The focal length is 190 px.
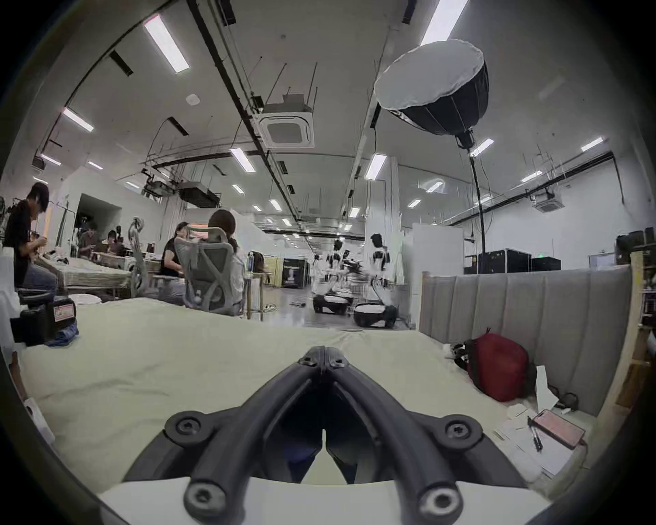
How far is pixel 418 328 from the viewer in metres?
1.11

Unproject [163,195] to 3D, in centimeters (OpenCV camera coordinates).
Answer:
(-645.5, -262.5, 553.2)

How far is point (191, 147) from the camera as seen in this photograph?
5138 mm

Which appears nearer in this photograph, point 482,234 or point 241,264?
point 482,234

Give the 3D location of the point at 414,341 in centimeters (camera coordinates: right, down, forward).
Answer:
(44.4, 40.6, 88.2)

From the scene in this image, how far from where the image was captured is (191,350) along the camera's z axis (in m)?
0.53

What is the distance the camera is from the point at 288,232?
7979 mm

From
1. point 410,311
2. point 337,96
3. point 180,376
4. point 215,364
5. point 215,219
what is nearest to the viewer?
point 180,376

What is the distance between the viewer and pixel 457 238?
297.8 centimetres

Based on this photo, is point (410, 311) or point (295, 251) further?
point (295, 251)

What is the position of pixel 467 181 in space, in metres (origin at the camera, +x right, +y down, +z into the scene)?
(5.658, -3.310, 6.161)

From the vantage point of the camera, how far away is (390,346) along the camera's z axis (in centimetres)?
84.0

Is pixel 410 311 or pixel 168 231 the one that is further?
pixel 168 231

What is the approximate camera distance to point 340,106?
3.80m

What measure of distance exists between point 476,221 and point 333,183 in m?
6.08

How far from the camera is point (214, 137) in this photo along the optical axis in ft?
15.96

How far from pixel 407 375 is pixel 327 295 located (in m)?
3.58

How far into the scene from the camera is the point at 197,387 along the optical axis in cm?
34.8

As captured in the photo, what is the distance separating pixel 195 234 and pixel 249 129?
3.28 metres

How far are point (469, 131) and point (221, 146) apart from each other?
7004 millimetres

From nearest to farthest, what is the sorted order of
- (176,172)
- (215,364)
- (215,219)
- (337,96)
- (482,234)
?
(215,364) < (482,234) < (215,219) < (337,96) < (176,172)

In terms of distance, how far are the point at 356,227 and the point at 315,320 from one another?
5.42m

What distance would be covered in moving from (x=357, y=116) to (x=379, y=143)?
1.59m
